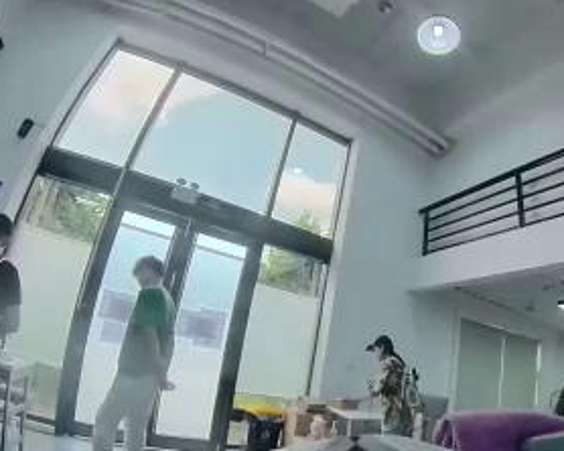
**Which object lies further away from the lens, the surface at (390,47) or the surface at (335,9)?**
The surface at (390,47)

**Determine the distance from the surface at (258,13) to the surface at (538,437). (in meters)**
5.05 metres

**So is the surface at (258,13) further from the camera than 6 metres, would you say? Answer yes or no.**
No

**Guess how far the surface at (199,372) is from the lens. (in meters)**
2.97 metres

